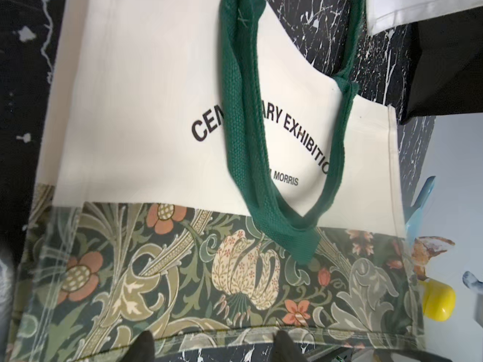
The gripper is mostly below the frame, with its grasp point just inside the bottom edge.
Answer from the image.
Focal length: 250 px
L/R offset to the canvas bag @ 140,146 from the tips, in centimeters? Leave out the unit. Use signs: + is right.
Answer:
-4.3
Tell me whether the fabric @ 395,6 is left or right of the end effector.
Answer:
right
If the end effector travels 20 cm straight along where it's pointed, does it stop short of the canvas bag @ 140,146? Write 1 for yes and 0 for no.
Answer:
0
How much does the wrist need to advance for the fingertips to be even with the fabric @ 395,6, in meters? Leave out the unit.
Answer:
0.295
